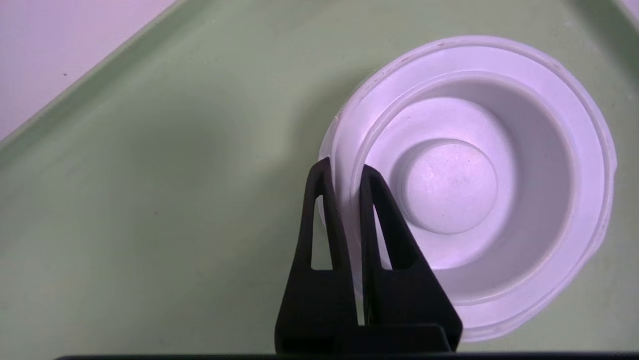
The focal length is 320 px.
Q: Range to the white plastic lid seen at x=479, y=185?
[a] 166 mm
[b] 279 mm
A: [a] 166 mm
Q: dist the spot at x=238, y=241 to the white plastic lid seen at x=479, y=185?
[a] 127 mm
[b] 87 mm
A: [a] 127 mm
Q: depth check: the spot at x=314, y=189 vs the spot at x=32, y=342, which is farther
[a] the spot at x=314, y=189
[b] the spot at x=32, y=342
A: [b] the spot at x=32, y=342
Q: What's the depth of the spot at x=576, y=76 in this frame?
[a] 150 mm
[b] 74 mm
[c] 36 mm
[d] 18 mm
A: [a] 150 mm
